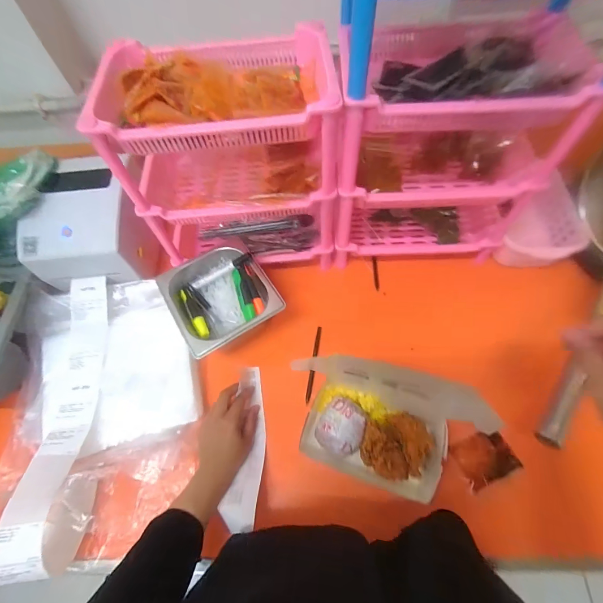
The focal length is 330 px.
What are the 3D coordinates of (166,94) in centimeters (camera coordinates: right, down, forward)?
(-16.5, -25.2, 40.4)

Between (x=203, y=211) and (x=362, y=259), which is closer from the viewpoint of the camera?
(x=203, y=211)

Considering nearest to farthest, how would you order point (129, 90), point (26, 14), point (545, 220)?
point (129, 90) → point (26, 14) → point (545, 220)

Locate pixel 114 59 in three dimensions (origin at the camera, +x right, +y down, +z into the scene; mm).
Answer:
(-247, -320, 439)

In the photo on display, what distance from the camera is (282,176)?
22.14 inches

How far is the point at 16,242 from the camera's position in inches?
21.46

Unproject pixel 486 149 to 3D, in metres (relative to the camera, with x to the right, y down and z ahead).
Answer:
(0.297, -0.244, 0.532)

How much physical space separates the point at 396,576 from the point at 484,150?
60.5 centimetres

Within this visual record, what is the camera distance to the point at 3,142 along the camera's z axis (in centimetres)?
68.6

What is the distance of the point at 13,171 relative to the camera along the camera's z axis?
549 mm

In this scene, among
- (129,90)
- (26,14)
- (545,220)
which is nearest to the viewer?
(129,90)

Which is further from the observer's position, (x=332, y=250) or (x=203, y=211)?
(x=332, y=250)

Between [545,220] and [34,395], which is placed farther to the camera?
[545,220]

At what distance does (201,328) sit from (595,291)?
0.686 metres

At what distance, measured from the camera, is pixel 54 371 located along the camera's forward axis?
559 mm

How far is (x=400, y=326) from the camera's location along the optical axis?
63.7 cm

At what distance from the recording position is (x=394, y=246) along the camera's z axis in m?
0.674

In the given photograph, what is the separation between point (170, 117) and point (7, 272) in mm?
446

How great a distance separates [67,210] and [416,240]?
0.652 meters

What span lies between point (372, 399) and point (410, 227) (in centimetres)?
36.8

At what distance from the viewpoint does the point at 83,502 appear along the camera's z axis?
465 millimetres

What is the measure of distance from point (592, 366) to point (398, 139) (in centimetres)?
45.4

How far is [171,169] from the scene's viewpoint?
59.6cm
